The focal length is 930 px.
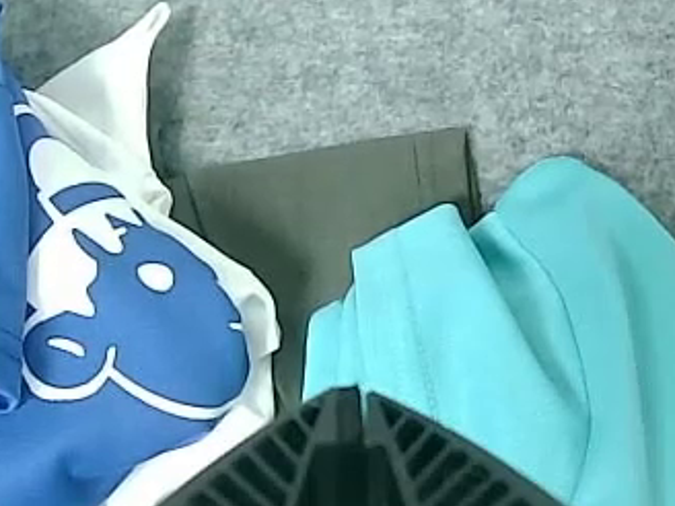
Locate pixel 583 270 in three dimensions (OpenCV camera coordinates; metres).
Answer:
(0.074, 0.005, 0.278)

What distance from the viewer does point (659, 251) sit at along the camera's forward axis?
28.4 cm

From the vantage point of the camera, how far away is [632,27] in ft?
0.988

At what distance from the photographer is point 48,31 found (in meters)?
0.330

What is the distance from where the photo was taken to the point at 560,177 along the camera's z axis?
0.958 ft

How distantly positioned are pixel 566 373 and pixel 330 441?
0.160 meters

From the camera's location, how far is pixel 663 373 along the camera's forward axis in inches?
10.80

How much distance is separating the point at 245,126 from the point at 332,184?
1.50 inches

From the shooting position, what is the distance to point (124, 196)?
278mm

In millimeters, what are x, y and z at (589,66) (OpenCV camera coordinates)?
(83, -61, 302)

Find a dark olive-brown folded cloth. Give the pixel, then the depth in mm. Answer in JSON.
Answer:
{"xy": [320, 192], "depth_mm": 302}

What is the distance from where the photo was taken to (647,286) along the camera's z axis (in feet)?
0.920

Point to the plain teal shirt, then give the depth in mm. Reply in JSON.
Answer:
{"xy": [587, 375], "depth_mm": 263}

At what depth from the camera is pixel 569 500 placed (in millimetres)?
257

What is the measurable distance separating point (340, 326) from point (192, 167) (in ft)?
0.267

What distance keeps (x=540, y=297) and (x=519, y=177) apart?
45mm
